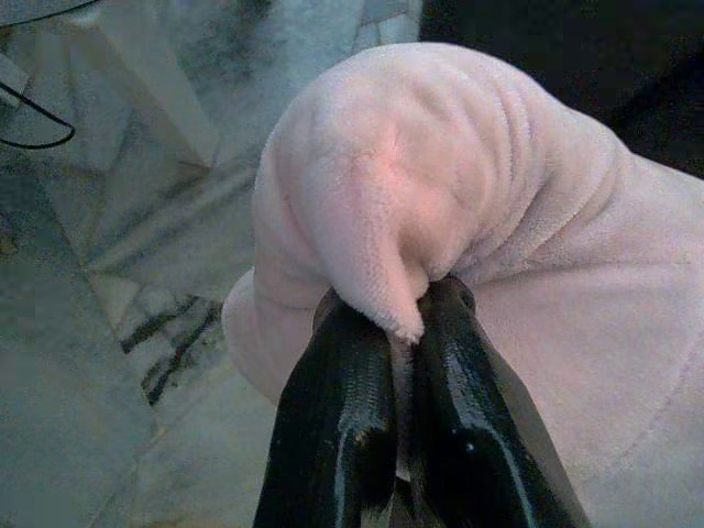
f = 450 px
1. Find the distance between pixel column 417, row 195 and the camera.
That's 7.2 centimetres.
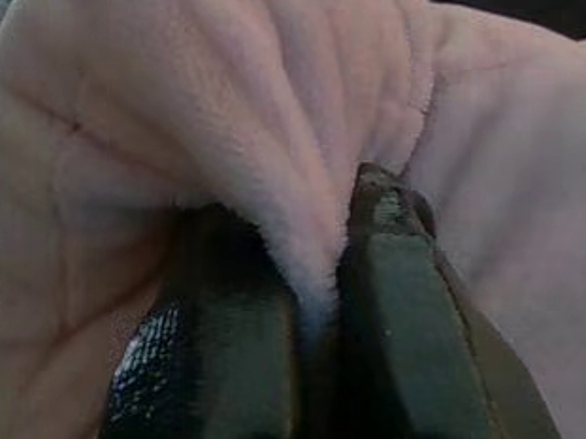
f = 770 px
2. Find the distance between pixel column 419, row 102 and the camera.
That's 10.8 centimetres.
